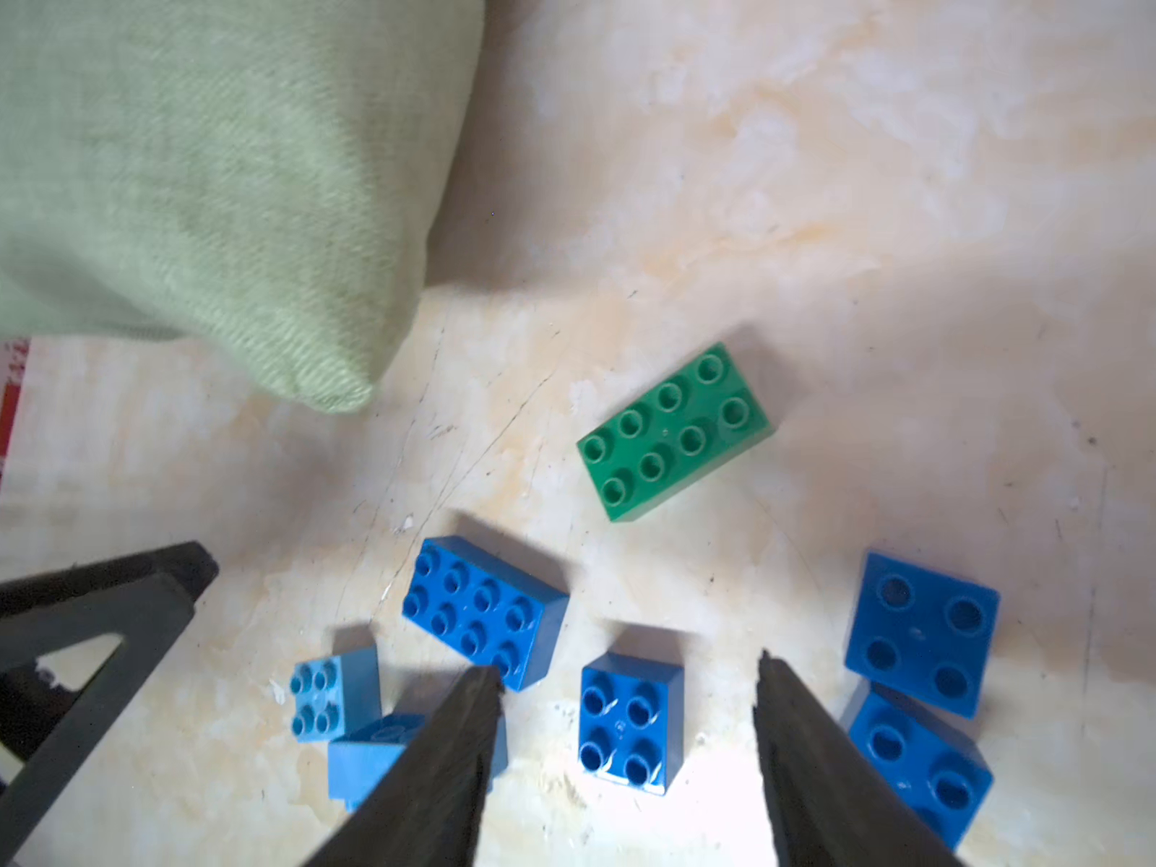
- Which way, right or left in the image, would the small blue lego seen at (926, 615) be shoved if the green lego seen at (695, 420) were pushed straight into it?
- Right.
- Were the green lego seen at (695, 420) and the small blue lego seen at (926, 615) swapped, would the camera then see the green lego seen at (695, 420) to the right or left of the small blue lego seen at (926, 615)?
- Right.
- Cropping away the lower part of the picture bit by bit, which of the small blue lego seen at (926, 615) or the green lego seen at (695, 420) is the last to remain?
- The green lego.
